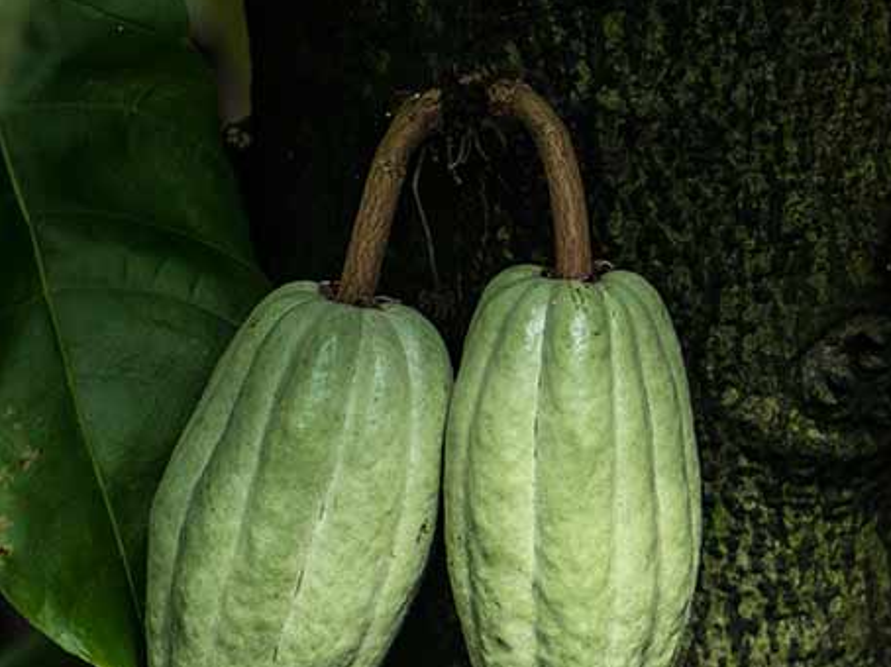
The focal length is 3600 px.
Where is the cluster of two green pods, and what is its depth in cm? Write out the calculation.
Position in the image: (364, 522)
Endpoints: (150, 626), (691, 418)
Span in the image = sqrt((691 - 150)**2 + (626 - 418)**2) = 580 px
Real span ~ 11.1 cm
Depth = focal length * real span / span in the image = 3600 * 11.1 / 580 = 68.9 cm
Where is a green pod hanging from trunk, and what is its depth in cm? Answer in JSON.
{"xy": [293, 532], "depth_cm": 67.8}
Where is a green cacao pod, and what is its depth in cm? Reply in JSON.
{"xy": [570, 509], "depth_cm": 67.8}
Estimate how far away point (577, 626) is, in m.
0.679
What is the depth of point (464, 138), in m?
0.729
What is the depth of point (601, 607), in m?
0.680
